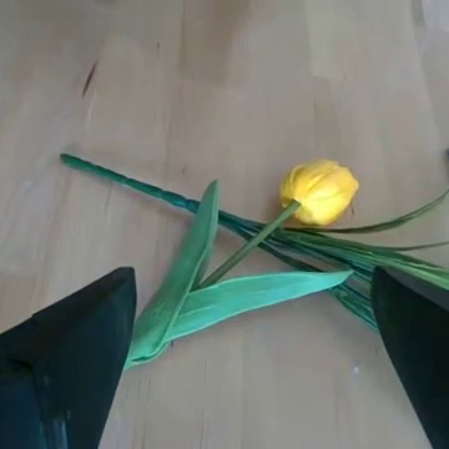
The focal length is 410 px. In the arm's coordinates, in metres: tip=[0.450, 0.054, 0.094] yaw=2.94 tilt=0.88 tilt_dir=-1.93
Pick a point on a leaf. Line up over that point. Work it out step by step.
Leaf: pixel (157, 317)
Where the gripper would land: (197, 354)
Offset right in the picture ≈ -0.021 m
Offset up in the picture ≈ 0.011 m
Picture right, in the arm's axes = (cos(yaw), sin(yaw)) = (cos(2.94), sin(2.94)) = (-0.980, 0.200)
Picture up, in the arm's axes = (-sin(yaw), cos(yaw)) = (-0.200, -0.980)
Move = offset right × picture right + offset up × picture up = -0.021 × (-0.980, 0.200) + 0.011 × (-0.200, -0.980) = (0.018, -0.015) m
New position = tip + move = (0.450, 0.054) + (0.018, -0.015) = (0.468, 0.039) m
Length of the move = √(0.018² + (-0.015)²) = 0.023 m
Lined up already (within 0.02 m)? 0.023 ≥ 0.02, so no
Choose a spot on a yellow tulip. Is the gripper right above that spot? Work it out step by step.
Yellow tulip: pixel (321, 185)
Where the gripper would land: (197, 354)
Offset right in the picture ≈ 0.055 m
Offset up in the picture ≈ 0.079 m
Picture right, in the arm's axes = (cos(yaw), sin(yaw)) = (cos(2.94), sin(2.94)) = (-0.980, 0.200)
Picture up, in the arm's axes = (-sin(yaw), cos(yaw)) = (-0.200, -0.980)
Move = offset right × picture right + offset up × picture up = 0.055 × (-0.980, 0.200) + 0.079 × (-0.200, -0.980) = (-0.070, -0.066) m
New position = tip + move = (0.450, 0.054) + (-0.070, -0.066) = (0.380, -0.012) m
Length of the move = √((-0.070)² + (-0.066)²) = 0.096 m
Lined up (within 0.02 m)? 0.096 ≥ 0.02, so no
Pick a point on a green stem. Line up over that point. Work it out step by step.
Green stem: pixel (238, 256)
Where the gripper would land: (197, 354)
Offset right in the picture ≈ 0.015 m
Offset up in the picture ≈ 0.042 m
Picture right, in the arm's axes = (cos(yaw), sin(yaw)) = (cos(2.94), sin(2.94)) = (-0.980, 0.200)
Picture up, in the arm's axes = (-sin(yaw), cos(yaw)) = (-0.200, -0.980)
Move = offset right × picture right + offset up × picture up = 0.015 × (-0.980, 0.200) + 0.042 × (-0.200, -0.980) = (-0.023, -0.038) m
New position = tip + move = (0.450, 0.054) + (-0.023, -0.038) = (0.427, 0.016) m
Length of the move = √((-0.023)² + (-0.038)²) = 0.044 m
Lined up already (within 0.02 m)? 0.044 ≥ 0.02, so no
